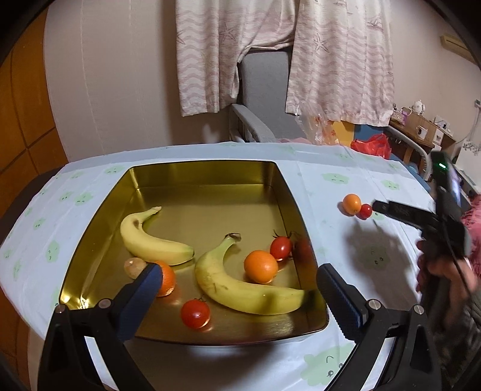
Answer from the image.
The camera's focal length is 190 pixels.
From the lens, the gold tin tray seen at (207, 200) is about 0.31 meters away.
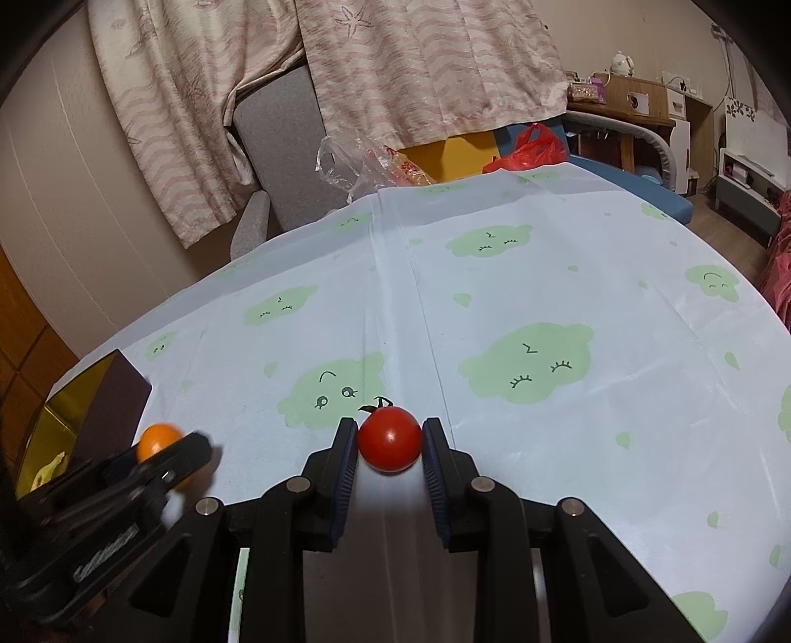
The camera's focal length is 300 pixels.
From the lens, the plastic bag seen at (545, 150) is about 0.53 meters away.
